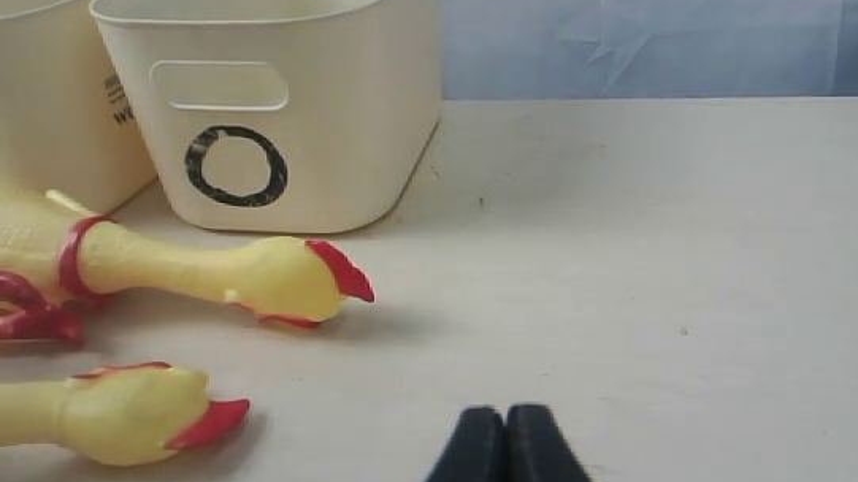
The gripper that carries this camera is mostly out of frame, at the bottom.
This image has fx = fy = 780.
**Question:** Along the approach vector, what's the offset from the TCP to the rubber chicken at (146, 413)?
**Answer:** 199 mm.

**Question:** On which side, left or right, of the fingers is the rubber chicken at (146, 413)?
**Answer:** Left.

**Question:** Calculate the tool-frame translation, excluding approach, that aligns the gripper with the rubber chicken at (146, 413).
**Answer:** Left 154 mm, down 113 mm.

